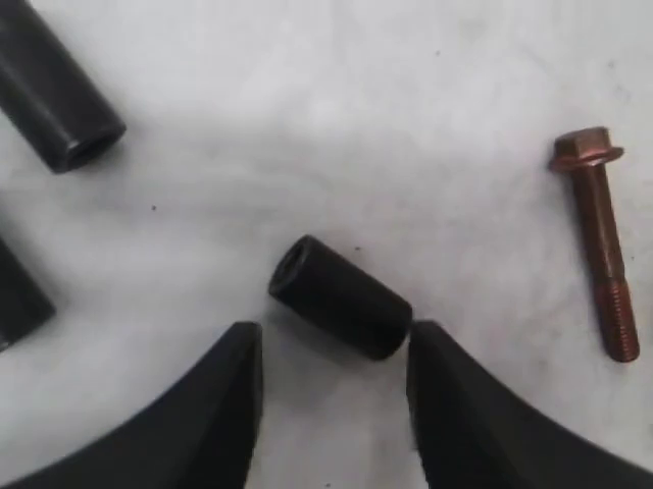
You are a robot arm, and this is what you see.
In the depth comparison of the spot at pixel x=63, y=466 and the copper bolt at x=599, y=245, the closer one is the spot at pixel x=63, y=466.
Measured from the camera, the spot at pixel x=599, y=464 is 6cm away.
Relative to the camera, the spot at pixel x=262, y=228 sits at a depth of 13cm.
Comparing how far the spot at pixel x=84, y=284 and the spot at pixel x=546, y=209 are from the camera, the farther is the spot at pixel x=546, y=209.
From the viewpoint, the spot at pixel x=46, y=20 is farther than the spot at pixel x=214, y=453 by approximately 4cm.
